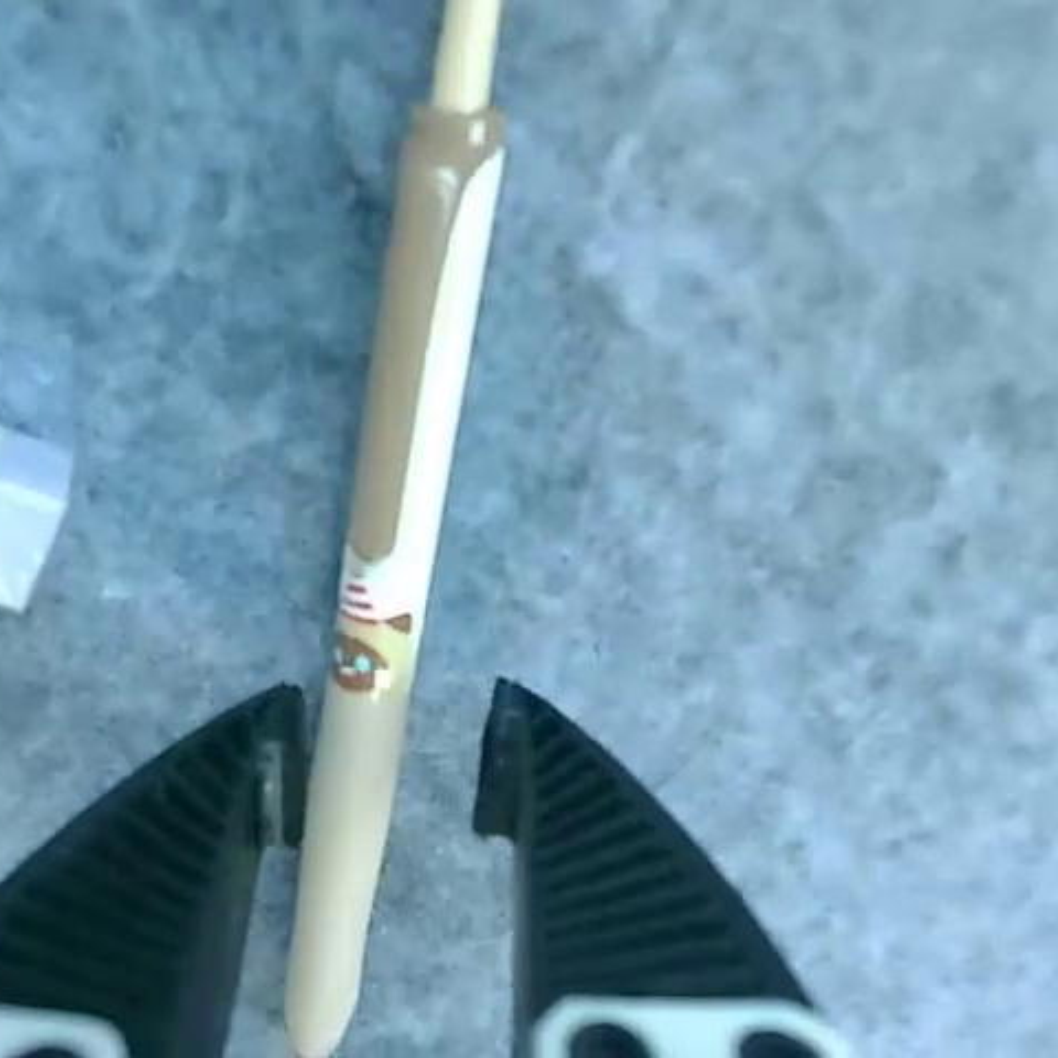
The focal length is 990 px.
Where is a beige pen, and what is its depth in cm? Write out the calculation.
Pixel: (413, 397)
Endpoints: (348, 521), (438, 534)
Apparent size = √((438 − 348)² + (534 − 521)²) = 91 px
Real size ≈ 1.1 cm
Depth = focal length × real size / apparent size = 990 × 1.1 / 91 = 12.0 cm
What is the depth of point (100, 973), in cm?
8.2
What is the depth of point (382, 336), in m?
0.11
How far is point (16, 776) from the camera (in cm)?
14.0
